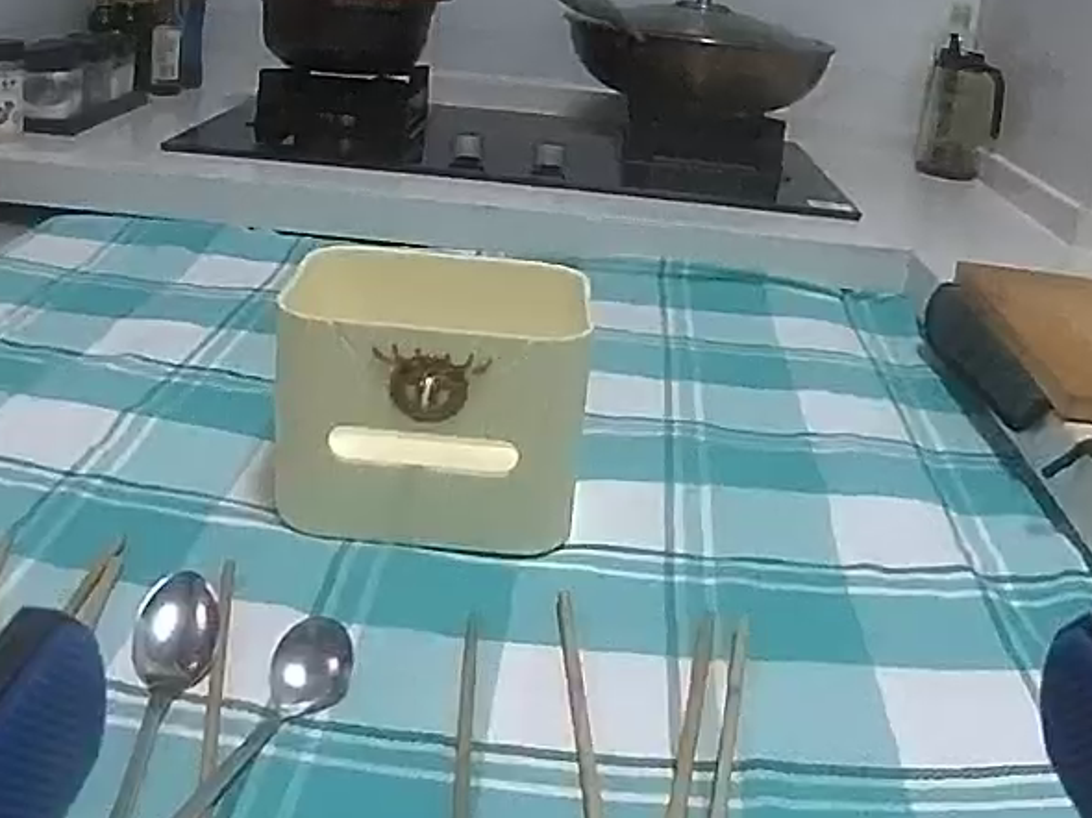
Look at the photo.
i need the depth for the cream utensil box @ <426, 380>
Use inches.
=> The camera is 21.7 inches from the cream utensil box @ <426, 380>.
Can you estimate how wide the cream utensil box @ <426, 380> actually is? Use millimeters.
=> I'd say 156 millimeters.
